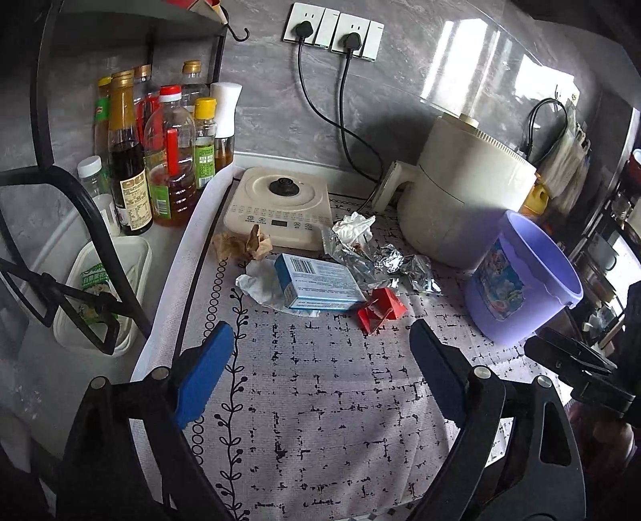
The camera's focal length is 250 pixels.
1. Which of pixel (141, 327) and pixel (458, 216) is the camera farther from?
Pixel (458, 216) is more distant.
2. Which of pixel (295, 185) and pixel (280, 274) is the camera farther from?
Pixel (295, 185) is more distant.
3. Which of pixel (327, 308) and pixel (118, 348) is the camera farther from?
Pixel (327, 308) is more distant.
